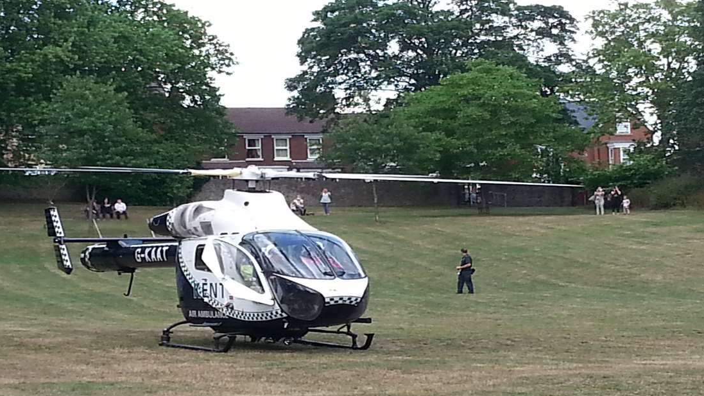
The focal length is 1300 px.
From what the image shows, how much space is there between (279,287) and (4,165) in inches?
1690

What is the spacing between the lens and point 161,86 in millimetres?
63384

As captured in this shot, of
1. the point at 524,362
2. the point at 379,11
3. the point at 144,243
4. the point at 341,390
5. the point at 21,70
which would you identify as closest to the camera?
the point at 341,390

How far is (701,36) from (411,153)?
14452 mm

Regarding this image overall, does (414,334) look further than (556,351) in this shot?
Yes

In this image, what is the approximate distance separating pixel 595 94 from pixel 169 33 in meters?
24.8

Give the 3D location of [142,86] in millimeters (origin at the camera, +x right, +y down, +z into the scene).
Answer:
(-9981, -5289, 61431)

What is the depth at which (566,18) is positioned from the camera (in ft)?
251

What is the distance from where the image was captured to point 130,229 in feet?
167

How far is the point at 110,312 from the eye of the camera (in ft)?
100

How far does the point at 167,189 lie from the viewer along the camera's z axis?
60.3m

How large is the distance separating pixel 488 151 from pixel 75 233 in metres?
20.6

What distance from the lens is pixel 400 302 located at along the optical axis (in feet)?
110

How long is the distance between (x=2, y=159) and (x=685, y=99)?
32.0 metres

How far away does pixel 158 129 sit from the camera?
62.5m

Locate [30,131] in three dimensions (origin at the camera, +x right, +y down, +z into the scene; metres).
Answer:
(-14.60, -3.04, 58.33)

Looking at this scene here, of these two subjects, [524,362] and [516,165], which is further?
[516,165]

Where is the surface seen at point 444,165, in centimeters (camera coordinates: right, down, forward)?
(438, -156, 6237)

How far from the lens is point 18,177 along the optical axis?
193 ft

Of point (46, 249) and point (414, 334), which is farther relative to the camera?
point (46, 249)

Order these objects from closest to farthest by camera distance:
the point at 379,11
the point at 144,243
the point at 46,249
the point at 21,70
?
the point at 144,243, the point at 46,249, the point at 21,70, the point at 379,11

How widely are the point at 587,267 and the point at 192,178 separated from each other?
26.0 metres

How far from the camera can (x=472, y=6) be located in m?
75.9
